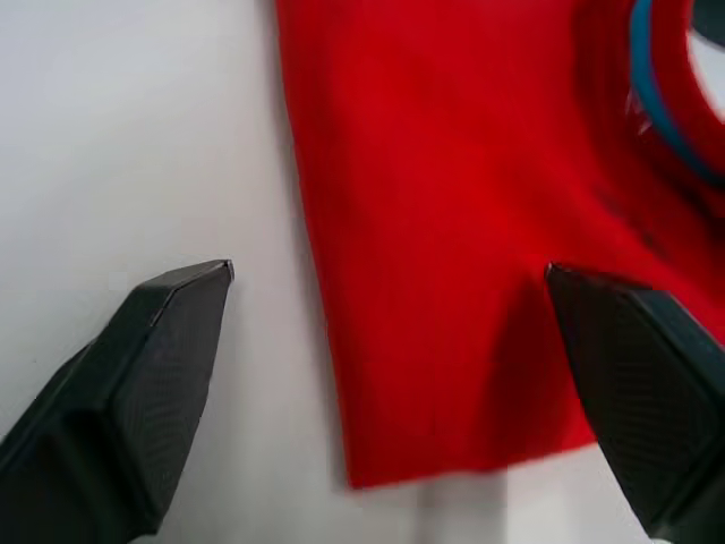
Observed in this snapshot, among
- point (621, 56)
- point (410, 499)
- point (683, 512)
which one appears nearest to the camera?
point (683, 512)

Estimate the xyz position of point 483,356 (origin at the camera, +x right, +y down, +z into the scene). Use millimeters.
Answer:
(26, 19, 96)

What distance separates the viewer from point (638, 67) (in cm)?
15.3

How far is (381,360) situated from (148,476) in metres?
0.047

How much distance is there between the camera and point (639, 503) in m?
0.068

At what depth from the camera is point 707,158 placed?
139 mm

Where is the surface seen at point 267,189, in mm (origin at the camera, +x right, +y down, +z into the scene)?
(-24, -20, 114)

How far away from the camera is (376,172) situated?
4.33 inches

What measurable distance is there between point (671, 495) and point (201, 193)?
0.109m

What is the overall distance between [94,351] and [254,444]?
0.134ft

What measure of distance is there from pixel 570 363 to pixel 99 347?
80 millimetres

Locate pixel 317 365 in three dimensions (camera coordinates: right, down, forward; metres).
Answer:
(-0.010, 0.021, 0.097)

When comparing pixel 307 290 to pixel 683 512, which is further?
pixel 307 290

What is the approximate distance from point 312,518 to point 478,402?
1.61 inches

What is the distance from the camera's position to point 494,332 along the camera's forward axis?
3.84 inches

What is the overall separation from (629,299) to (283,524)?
74 mm

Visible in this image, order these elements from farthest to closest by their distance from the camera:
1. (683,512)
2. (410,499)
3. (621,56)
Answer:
(621,56), (410,499), (683,512)

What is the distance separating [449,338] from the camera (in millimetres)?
96

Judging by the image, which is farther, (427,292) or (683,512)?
(427,292)

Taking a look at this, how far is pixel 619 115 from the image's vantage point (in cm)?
15.5

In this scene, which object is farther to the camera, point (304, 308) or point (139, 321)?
point (304, 308)

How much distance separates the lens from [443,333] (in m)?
0.096

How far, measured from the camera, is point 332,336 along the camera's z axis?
99 millimetres
